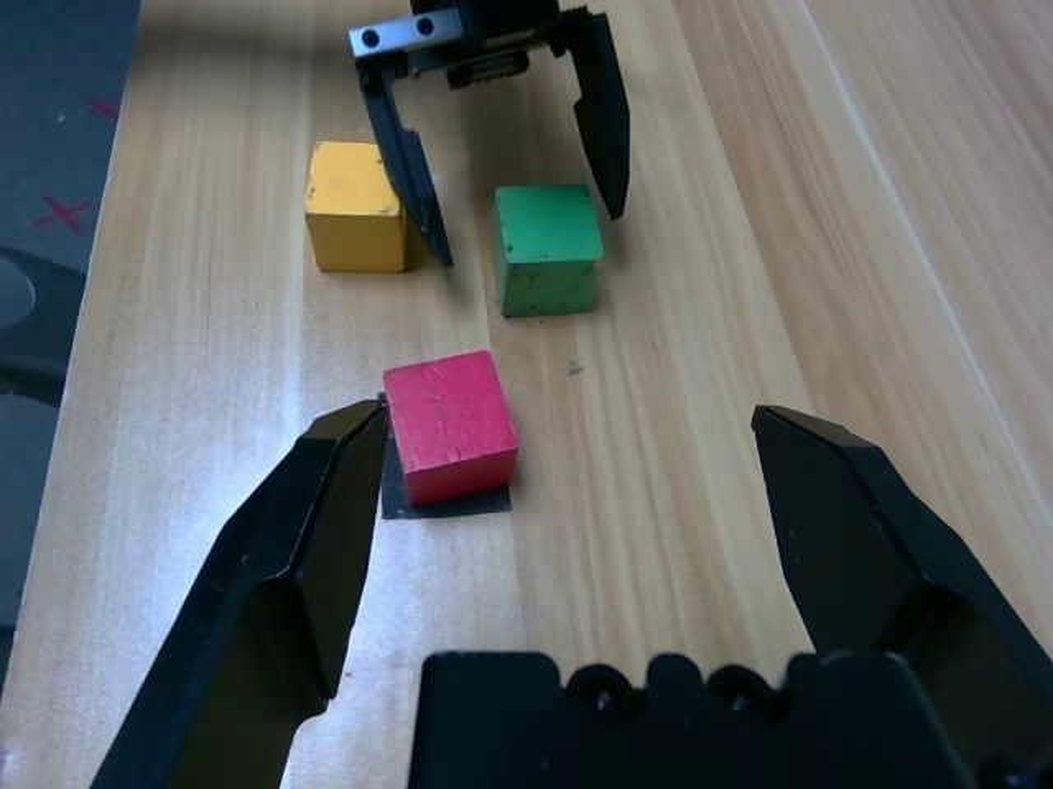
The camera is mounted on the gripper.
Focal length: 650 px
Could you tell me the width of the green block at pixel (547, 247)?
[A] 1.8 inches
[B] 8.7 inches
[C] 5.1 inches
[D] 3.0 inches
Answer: A
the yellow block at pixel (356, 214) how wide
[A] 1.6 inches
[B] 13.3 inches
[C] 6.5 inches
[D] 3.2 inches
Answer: A
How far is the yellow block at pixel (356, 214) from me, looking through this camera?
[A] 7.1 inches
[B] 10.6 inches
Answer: B
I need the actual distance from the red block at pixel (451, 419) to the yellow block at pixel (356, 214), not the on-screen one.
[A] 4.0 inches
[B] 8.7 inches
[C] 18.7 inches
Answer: A
